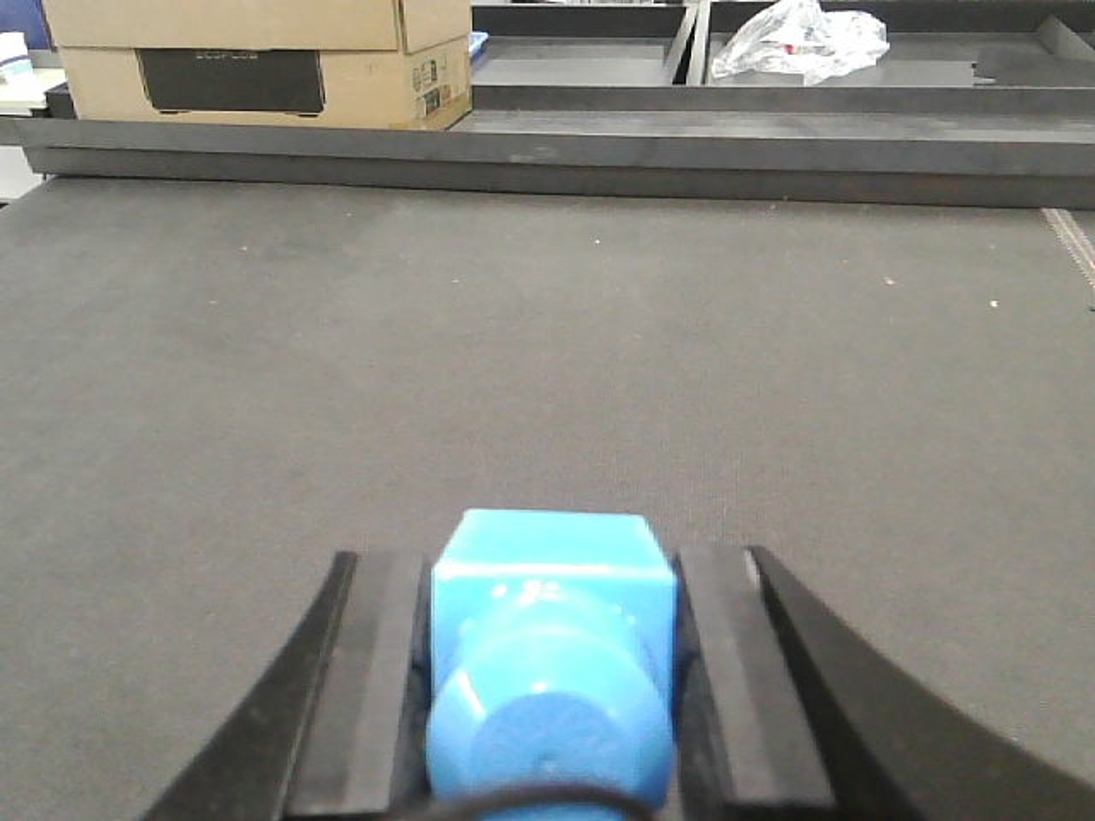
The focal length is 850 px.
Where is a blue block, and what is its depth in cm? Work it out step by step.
Location: (551, 590)
Opposite edges: (432, 655), (675, 661)
Size in the image = √((675 - 432)² + (661 - 655)²) = 243 px
True size ≈ 2.9 cm
Depth = focal length × true size / size in the image = 850 × 2.9 / 243 = 10.1 cm
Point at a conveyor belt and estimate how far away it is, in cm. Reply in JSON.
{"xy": [548, 342], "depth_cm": 79.2}
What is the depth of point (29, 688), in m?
0.505
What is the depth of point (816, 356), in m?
0.755
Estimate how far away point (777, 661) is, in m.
0.091
